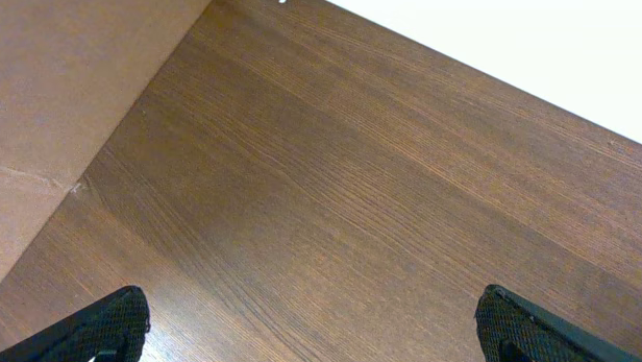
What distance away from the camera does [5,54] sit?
343 mm

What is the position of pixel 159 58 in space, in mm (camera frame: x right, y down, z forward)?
(-245, -185, 509)

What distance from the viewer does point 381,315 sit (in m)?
0.386

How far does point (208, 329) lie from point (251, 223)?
138mm

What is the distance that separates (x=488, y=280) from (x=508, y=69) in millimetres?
255

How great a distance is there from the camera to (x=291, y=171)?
44.4cm

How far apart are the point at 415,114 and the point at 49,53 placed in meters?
0.437

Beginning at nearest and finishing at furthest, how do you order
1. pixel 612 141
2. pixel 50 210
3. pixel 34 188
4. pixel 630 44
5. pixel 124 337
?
1. pixel 124 337
2. pixel 630 44
3. pixel 612 141
4. pixel 34 188
5. pixel 50 210

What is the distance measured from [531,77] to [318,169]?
0.281 meters

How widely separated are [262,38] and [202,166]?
0.210 meters

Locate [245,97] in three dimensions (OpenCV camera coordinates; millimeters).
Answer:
(-108, -119, 482)

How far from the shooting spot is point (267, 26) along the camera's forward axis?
505 millimetres

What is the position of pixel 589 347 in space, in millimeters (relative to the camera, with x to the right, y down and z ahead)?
(48, 30, 61)

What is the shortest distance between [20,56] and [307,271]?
0.394 meters

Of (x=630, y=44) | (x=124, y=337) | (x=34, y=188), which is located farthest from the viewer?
(x=34, y=188)

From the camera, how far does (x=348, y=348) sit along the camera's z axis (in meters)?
0.383

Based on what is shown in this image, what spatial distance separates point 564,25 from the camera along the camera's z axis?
0.328 metres

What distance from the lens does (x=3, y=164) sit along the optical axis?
1.291 ft

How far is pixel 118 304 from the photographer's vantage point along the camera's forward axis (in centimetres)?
8.1

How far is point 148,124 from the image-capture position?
49.5cm

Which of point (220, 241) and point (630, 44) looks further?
point (220, 241)

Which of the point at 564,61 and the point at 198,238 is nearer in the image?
the point at 564,61
